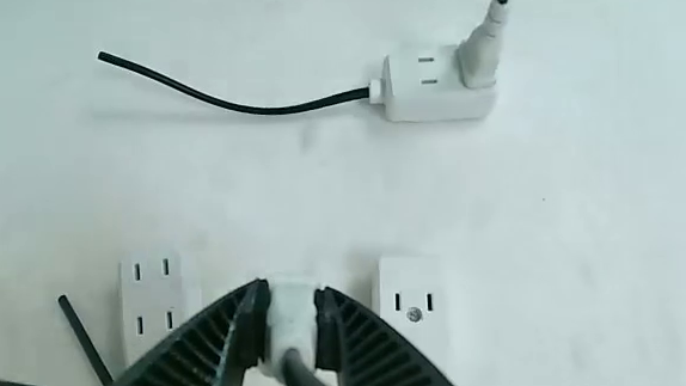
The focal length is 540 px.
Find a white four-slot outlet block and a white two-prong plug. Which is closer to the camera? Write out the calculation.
White four-slot outlet block: pixel (151, 300), depth ≈ 21.7 cm
White two-prong plug: pixel (289, 320), depth ≈ 12.2 cm
Comparison: 12.2 < 21.7
Closer to the camera: white two-prong plug
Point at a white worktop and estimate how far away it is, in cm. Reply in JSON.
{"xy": [41, 185], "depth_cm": 27.1}
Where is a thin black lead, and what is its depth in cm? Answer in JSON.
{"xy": [267, 111], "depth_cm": 26.5}
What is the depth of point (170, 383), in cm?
9.8
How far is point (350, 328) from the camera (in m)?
0.12
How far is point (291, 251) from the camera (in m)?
0.24
